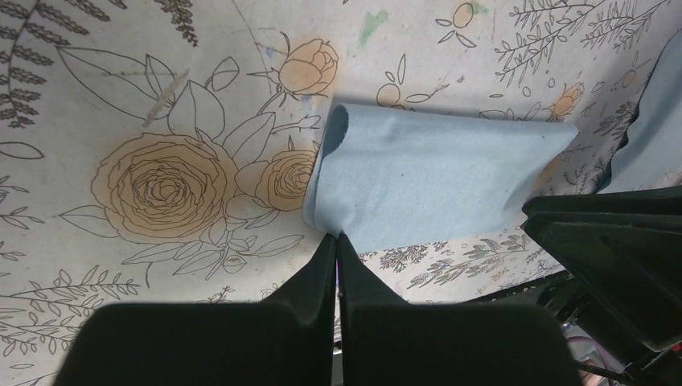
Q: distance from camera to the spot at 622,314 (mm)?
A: 171 millimeters
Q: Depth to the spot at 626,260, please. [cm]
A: 16.8 centimeters
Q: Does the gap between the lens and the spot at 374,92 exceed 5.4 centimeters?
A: Yes
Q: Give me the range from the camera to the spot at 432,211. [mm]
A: 171 millimeters
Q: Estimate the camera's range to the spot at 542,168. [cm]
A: 19.2 centimeters
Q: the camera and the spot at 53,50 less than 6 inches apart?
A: Yes
